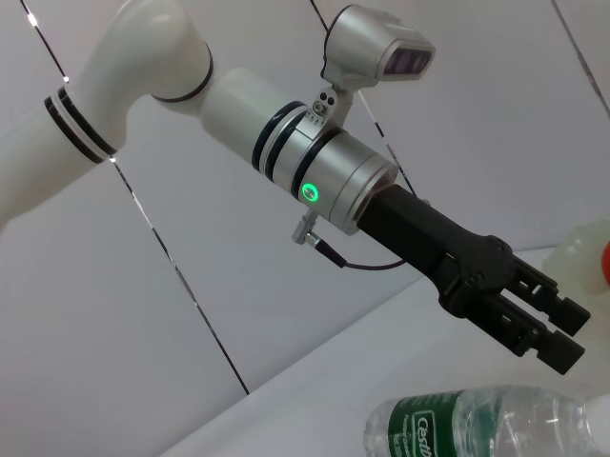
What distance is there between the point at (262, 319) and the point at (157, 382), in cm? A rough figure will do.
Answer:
~18 centimeters
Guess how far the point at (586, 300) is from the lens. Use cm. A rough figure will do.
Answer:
~53 centimeters
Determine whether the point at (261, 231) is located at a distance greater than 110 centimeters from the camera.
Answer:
no
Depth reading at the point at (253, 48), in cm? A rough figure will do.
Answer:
~90 centimeters
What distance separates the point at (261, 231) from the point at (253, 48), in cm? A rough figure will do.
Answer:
~29 centimeters
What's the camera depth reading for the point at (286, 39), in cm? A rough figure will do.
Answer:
~91 centimeters
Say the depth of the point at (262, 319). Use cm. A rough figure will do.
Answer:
~91 centimeters
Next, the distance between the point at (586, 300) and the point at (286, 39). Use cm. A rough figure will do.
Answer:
~60 centimeters
